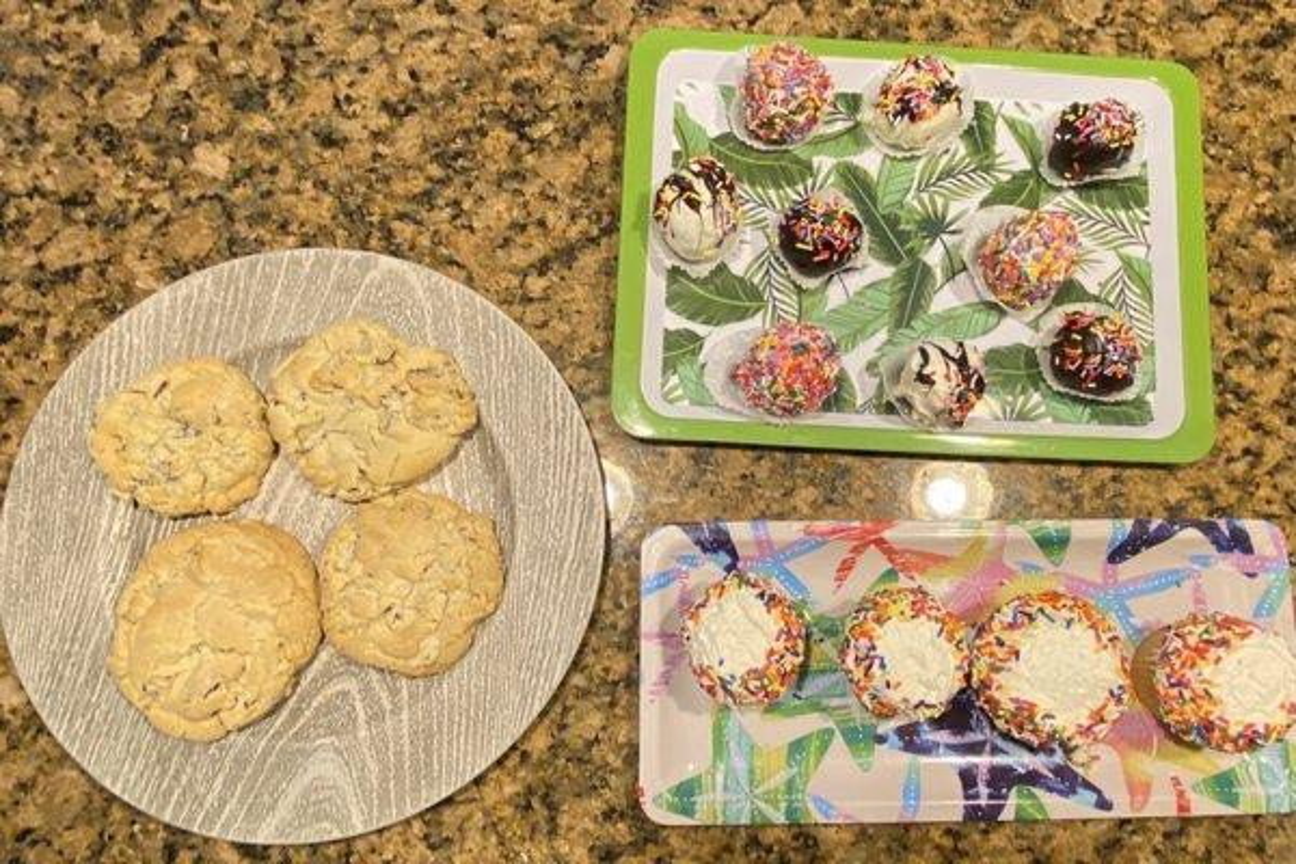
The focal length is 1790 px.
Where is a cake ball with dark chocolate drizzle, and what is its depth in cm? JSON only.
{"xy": [698, 210], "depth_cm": 85.4}
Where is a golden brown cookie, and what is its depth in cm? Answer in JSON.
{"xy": [214, 627], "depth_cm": 78.9}
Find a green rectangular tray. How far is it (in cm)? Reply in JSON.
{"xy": [914, 437], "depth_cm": 86.6}
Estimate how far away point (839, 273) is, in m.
0.89
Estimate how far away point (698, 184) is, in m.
0.86
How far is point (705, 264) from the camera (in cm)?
87.9
